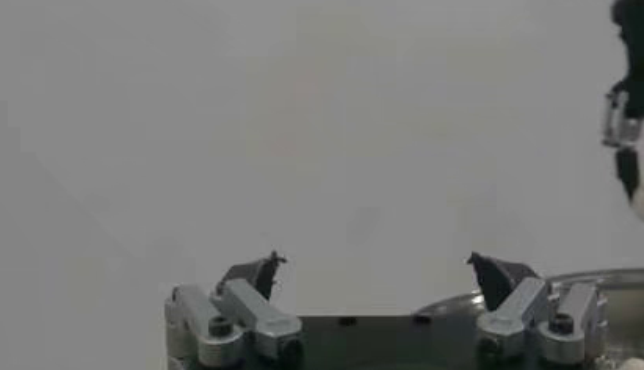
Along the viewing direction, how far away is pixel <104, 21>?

Approximately 65.0cm.

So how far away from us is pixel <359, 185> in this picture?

Approximately 70.3cm.

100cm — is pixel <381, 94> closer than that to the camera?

Yes.

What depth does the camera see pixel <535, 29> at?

Approximately 75.2cm.

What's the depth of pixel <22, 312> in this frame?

Approximately 64.5cm.

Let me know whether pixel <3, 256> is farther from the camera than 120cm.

No.

